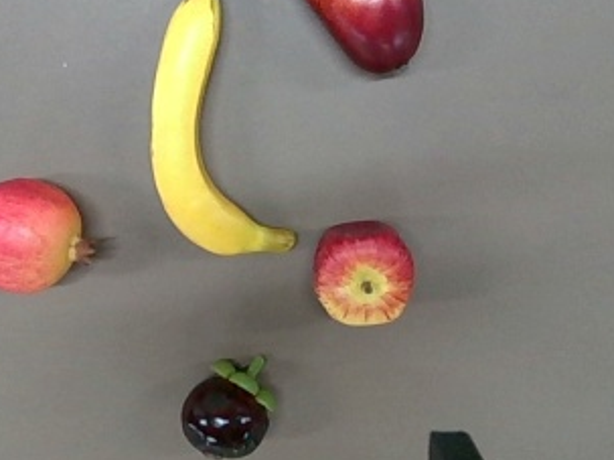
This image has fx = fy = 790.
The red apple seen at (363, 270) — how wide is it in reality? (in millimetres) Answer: 64 mm
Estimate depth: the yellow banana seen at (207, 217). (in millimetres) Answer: 532 mm
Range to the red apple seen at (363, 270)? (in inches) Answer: 19.8 in
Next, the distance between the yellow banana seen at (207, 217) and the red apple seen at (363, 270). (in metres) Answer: 0.110 m
